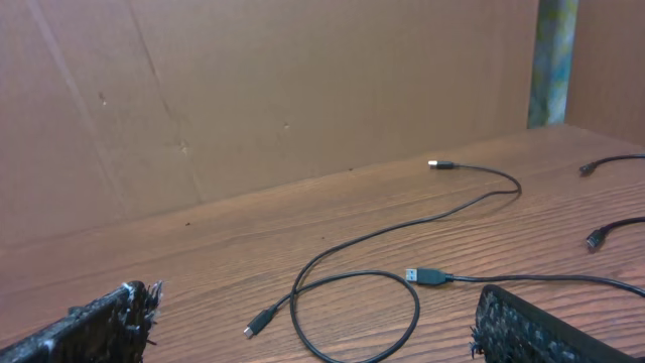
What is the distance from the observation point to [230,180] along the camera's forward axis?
63.0cm

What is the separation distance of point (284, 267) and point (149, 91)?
388mm

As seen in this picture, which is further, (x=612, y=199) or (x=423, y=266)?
(x=612, y=199)

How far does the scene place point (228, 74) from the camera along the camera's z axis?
0.559 meters

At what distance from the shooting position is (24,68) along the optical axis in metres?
0.522

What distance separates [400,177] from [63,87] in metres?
0.586

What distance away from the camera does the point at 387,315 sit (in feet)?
1.031

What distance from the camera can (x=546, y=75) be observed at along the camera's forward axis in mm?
641

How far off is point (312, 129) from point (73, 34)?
41.4 cm

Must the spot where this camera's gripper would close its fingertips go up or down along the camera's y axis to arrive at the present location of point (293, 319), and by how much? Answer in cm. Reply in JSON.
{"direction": "down", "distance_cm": 10.5}

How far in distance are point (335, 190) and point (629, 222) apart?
384 millimetres

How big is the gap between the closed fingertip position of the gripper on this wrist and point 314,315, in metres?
0.258

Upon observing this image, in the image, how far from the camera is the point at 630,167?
45.5 centimetres

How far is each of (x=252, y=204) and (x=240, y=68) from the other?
9.36 inches

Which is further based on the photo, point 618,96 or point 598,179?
point 618,96

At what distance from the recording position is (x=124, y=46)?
20.74 inches

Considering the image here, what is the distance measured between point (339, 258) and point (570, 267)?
9.44 inches

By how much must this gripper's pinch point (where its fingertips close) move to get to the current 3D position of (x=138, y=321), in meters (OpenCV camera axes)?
(-0.047, 0.002, -0.011)

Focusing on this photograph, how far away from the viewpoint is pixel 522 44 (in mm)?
591

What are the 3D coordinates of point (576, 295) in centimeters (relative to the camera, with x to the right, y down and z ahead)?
(23.1, 10.4, 29.0)

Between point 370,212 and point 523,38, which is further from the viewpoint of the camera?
point 523,38

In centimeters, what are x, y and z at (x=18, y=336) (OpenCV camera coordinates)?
(-36.2, 18.8, 39.1)

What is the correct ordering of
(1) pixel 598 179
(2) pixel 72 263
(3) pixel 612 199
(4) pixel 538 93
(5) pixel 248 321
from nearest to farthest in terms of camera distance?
(5) pixel 248 321 → (3) pixel 612 199 → (1) pixel 598 179 → (2) pixel 72 263 → (4) pixel 538 93

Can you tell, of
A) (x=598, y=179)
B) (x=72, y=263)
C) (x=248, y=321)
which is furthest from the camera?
(x=72, y=263)

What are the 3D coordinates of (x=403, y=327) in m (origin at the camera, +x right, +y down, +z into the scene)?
(0.077, 0.135, 0.298)

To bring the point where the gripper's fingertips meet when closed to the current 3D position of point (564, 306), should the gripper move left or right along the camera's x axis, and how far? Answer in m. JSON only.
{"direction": "right", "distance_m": 0.216}

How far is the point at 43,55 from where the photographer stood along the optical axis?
519mm
